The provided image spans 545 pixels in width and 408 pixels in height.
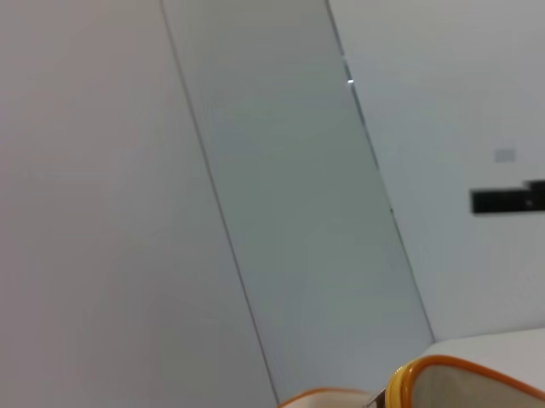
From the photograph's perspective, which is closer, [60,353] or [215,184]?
[60,353]

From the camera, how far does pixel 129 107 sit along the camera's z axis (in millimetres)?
527

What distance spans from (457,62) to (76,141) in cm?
57.6

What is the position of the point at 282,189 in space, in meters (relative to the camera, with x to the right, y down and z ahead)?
(0.020, -0.021, 0.678)

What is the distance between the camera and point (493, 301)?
0.810 metres

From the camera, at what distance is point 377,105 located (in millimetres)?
849

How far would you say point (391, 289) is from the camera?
2.678ft

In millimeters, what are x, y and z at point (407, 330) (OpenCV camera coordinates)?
(221, 196, 822)

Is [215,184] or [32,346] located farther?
[215,184]

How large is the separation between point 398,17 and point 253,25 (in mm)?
253

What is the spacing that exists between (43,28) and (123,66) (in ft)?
0.280

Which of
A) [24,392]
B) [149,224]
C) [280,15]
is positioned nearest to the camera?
[24,392]

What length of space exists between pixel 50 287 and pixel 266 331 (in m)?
0.258

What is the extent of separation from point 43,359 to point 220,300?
193 mm

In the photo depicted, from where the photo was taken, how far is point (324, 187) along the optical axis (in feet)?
2.456

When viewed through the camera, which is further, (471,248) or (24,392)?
(471,248)

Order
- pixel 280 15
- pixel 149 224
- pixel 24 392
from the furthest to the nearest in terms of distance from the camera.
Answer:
pixel 280 15 → pixel 149 224 → pixel 24 392

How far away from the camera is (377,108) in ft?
2.787

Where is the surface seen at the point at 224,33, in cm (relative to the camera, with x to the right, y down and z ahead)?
(-5.4, -21.9, 66.0)

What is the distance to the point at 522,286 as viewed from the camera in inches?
30.99

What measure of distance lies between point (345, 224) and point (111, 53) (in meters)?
0.406

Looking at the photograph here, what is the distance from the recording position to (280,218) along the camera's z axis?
2.175ft

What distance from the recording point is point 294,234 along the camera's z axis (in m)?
0.674
